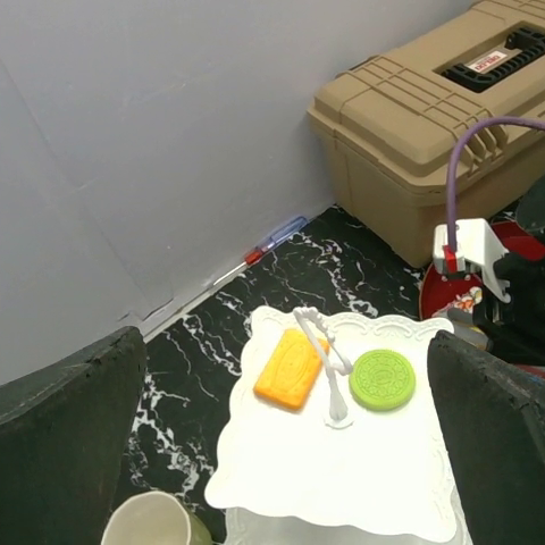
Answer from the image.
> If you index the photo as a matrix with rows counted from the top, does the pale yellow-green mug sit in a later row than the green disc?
yes
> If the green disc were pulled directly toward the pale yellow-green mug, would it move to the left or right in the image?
left
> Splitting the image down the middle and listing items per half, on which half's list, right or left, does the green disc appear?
right
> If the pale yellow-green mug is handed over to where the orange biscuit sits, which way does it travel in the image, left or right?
right
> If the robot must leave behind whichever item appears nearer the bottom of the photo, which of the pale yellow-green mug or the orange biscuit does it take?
the orange biscuit
